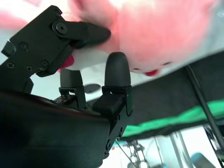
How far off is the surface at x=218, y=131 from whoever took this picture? roughly 424 mm
